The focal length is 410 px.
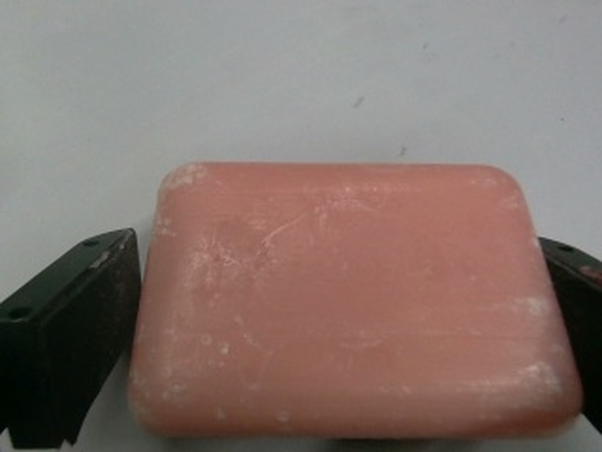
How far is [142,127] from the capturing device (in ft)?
0.39

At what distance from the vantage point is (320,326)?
6.5 cm

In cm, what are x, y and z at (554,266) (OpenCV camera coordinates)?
(4.6, 0.7, 7.7)

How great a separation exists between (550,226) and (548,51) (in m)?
0.07

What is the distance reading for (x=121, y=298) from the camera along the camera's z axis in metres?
0.08

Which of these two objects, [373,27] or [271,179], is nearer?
[271,179]

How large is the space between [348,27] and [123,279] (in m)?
0.12

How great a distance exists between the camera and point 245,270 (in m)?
0.07

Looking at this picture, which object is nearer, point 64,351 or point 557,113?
point 64,351

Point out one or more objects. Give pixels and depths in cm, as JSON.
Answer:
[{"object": "pink soap bar", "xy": [350, 302], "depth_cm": 6.7}]

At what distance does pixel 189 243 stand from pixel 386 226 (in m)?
0.04

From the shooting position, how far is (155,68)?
0.13 metres

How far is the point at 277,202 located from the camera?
2.92 inches

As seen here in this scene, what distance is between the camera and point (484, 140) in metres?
0.13

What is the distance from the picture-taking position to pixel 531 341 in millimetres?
66

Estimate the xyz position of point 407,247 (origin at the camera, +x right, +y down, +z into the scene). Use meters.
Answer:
(0.018, 0.004, 0.072)

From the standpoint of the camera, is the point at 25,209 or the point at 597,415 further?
the point at 25,209
